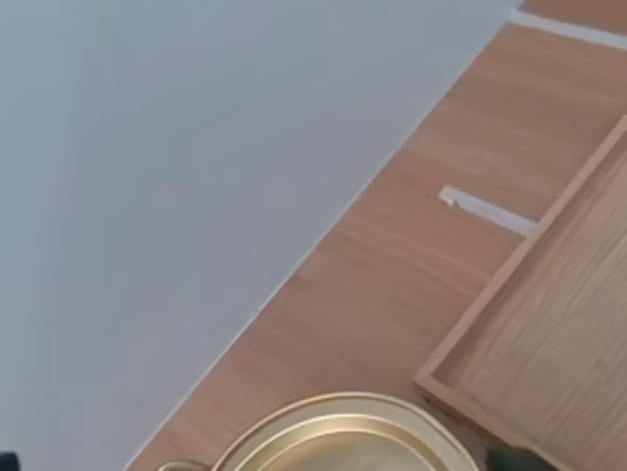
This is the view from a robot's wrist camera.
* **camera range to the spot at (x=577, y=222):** 461 mm.
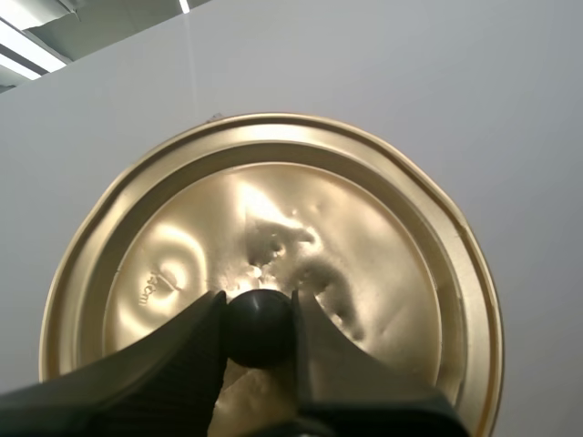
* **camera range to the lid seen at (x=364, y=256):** 142 mm.
